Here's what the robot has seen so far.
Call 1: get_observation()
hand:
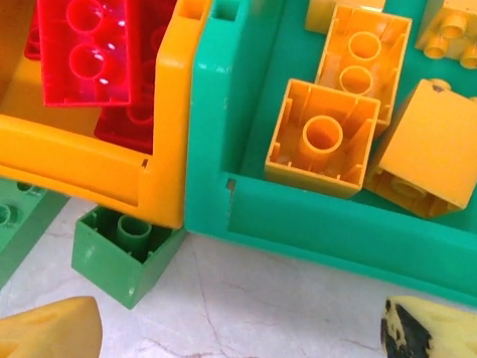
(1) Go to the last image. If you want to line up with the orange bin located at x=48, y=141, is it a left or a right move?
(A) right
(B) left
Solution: B
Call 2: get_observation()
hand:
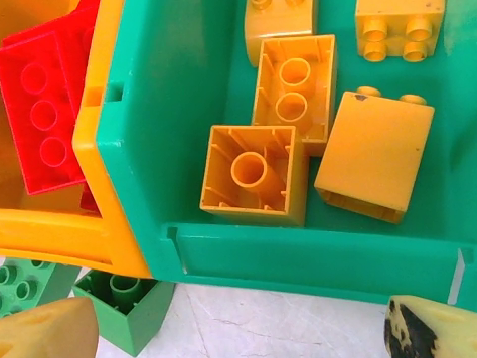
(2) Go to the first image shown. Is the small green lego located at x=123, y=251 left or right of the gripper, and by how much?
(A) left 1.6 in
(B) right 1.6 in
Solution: A
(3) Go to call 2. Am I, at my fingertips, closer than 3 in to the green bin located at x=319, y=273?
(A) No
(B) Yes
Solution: B
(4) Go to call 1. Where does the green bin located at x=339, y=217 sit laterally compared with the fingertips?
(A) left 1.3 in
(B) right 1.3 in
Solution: B
